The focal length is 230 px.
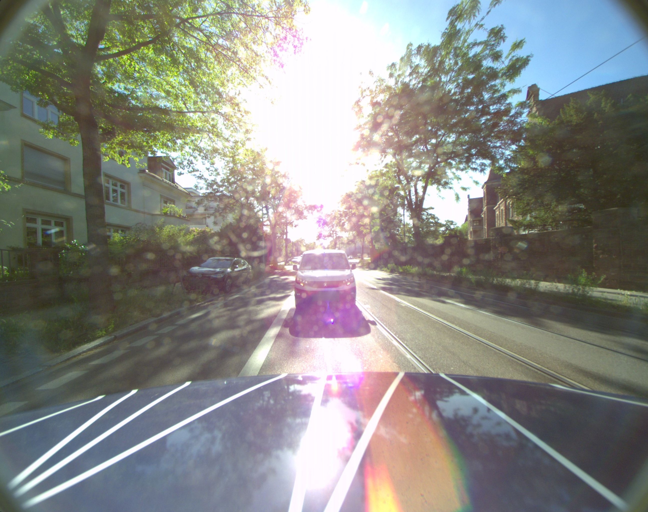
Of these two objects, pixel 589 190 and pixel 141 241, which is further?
pixel 589 190

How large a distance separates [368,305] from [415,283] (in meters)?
6.70

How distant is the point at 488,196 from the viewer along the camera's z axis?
5518 cm

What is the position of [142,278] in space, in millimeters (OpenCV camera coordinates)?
(-8688, 932, 10839)

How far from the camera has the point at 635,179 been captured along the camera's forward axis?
10989 mm

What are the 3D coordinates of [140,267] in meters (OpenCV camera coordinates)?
(-9.01, 0.43, 11.12)

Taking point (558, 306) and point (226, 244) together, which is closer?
point (558, 306)

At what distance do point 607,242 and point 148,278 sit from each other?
18924mm

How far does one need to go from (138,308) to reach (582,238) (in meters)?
15.4

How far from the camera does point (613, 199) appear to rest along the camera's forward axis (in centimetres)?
1318

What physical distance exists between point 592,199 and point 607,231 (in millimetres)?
7879

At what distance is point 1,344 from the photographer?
3.75m

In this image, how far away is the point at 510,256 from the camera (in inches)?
475

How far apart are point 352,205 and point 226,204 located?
1479cm

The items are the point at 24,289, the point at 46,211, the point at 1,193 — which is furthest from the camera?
the point at 46,211

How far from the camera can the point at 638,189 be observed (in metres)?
11.4

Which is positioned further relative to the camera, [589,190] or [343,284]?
[589,190]

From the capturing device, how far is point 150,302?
6.71 m

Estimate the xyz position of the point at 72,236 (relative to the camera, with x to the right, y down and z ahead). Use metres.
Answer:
(-13.85, -1.23, 12.45)

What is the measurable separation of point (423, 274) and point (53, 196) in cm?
2103

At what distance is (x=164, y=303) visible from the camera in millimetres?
7545

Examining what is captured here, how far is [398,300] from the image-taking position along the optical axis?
27.1ft

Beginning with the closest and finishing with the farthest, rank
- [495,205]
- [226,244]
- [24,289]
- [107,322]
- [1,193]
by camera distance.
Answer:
[107,322] → [24,289] → [1,193] → [226,244] → [495,205]
